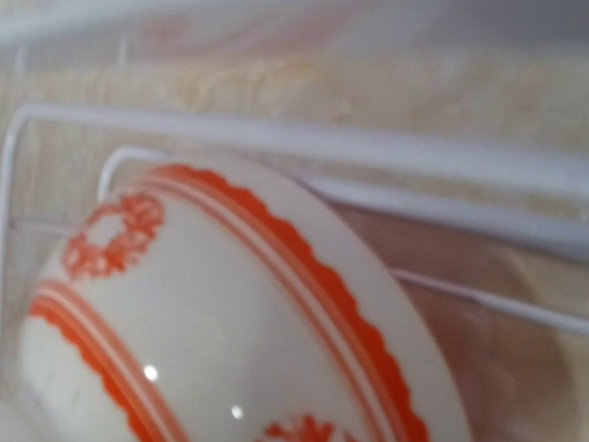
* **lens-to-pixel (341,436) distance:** 80 millimeters
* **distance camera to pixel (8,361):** 344 millimeters
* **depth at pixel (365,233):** 159 millimeters
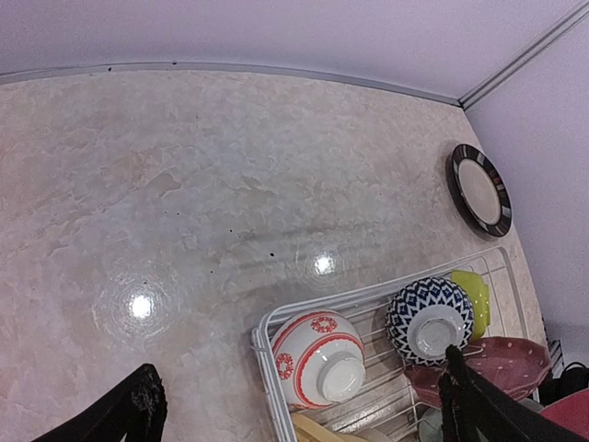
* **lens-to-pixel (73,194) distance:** 310 millimeters
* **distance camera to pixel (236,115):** 445 millimeters
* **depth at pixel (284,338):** 293 millimeters
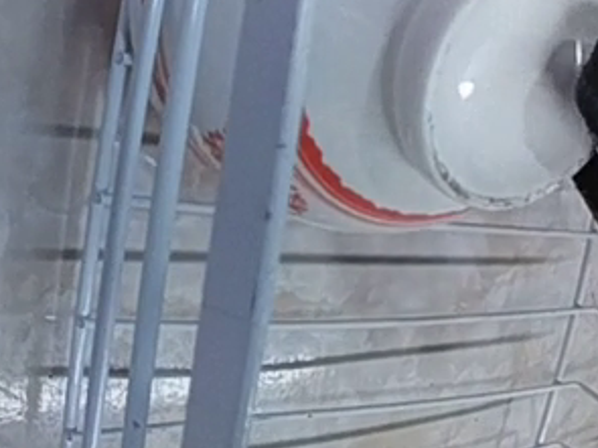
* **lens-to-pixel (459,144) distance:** 118 millimeters
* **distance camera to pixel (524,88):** 118 millimeters
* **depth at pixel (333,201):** 131 millimeters
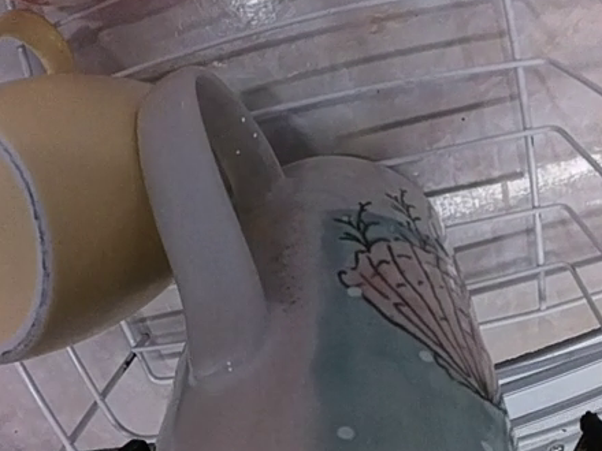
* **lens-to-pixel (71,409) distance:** 260 millimeters
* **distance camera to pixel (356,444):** 62 millimeters
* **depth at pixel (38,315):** 88 millimeters
